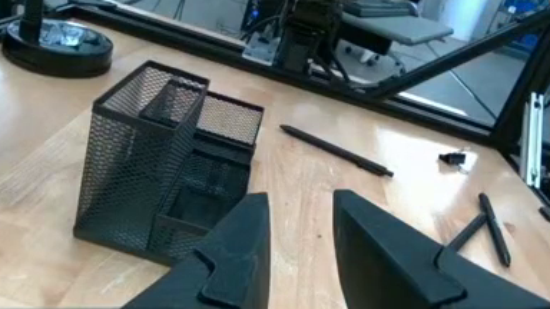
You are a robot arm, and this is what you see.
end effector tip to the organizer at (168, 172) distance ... 19.1 centimetres.
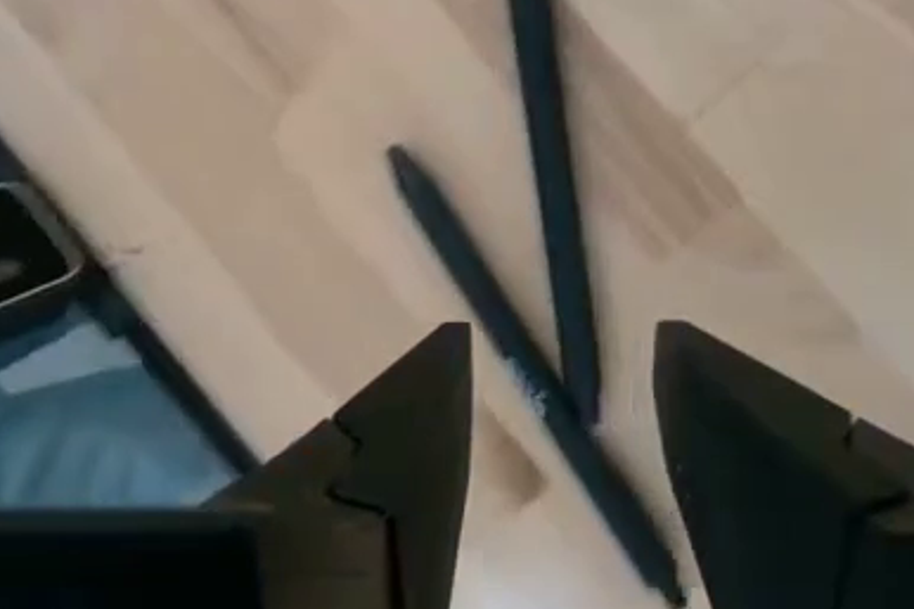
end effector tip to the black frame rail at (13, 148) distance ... 25.2 centimetres.
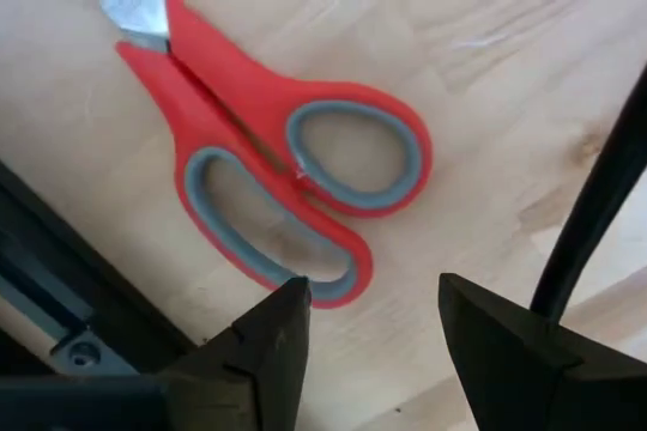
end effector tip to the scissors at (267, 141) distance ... 5.7 centimetres.
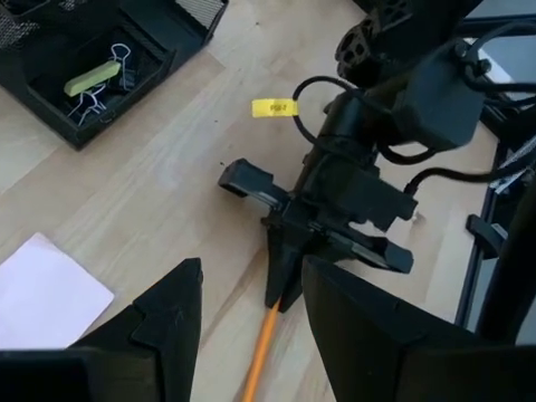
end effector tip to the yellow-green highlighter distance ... 24.9 centimetres.
